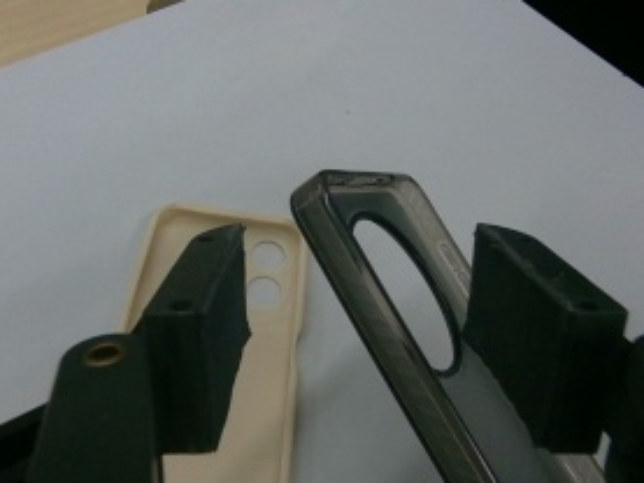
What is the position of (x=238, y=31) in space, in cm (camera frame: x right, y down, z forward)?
(-5.9, -14.8, 35.0)

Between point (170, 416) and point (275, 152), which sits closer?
point (170, 416)

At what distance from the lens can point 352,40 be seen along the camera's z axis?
0.367 meters

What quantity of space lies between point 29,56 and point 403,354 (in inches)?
13.29

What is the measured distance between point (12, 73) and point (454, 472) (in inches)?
12.80

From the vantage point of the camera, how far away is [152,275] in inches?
9.79

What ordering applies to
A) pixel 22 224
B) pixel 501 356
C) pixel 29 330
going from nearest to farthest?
pixel 501 356 → pixel 29 330 → pixel 22 224

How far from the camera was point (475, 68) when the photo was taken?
37.7 centimetres

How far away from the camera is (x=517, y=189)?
0.326 metres

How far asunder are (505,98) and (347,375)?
241 millimetres

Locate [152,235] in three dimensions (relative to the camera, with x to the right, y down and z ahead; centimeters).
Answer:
(-8.6, -0.3, 25.5)

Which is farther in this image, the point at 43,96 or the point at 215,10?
the point at 215,10

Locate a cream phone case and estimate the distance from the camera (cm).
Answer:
(261, 333), 24.8 cm

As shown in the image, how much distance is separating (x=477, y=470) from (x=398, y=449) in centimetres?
15.5

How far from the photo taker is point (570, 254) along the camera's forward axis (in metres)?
0.309

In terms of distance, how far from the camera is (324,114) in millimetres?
326

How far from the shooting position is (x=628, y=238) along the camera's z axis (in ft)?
1.061

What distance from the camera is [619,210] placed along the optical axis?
0.334 m
